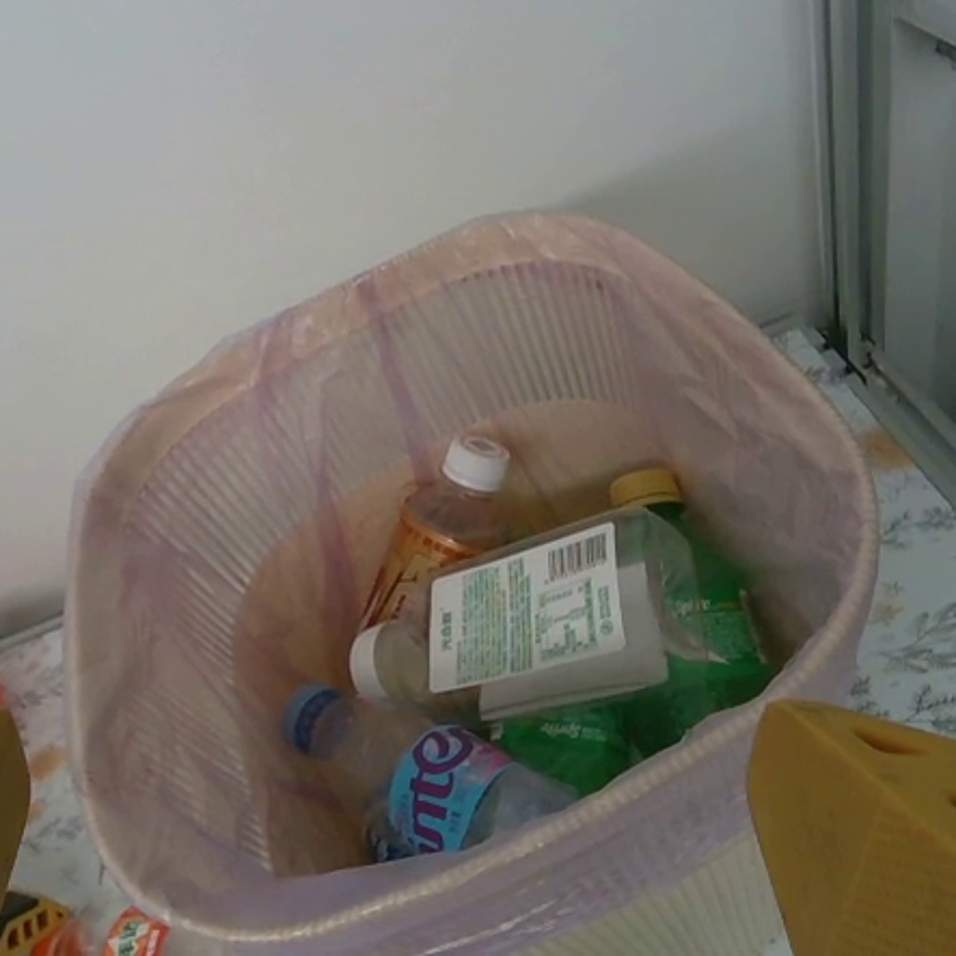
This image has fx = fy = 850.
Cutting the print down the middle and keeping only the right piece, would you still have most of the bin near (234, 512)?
No
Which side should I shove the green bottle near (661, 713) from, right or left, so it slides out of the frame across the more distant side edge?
Right
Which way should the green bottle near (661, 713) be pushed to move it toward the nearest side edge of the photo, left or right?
Right
